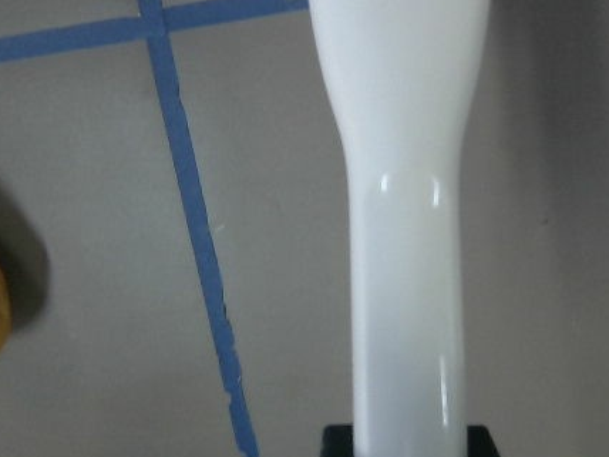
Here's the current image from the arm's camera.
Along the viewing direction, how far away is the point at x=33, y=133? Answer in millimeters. 302
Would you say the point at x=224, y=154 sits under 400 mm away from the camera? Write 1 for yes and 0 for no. 1
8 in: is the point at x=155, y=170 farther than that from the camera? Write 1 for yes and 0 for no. 1
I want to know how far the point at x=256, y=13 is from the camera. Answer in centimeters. 27.5
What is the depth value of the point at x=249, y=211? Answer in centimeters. 29.9
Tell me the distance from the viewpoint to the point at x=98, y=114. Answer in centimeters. 29.6
